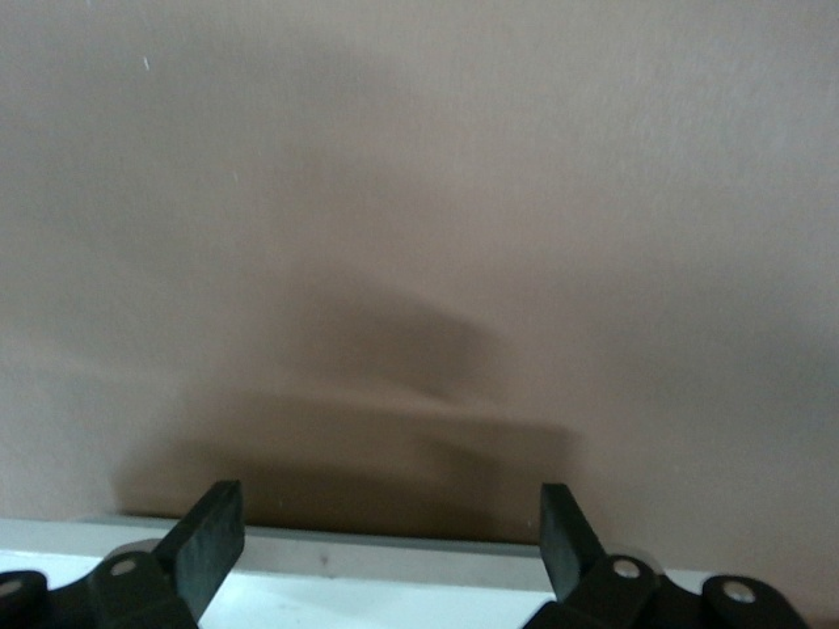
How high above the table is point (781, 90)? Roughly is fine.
0 cm
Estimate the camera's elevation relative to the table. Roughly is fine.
19 cm
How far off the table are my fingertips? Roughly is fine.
7 cm
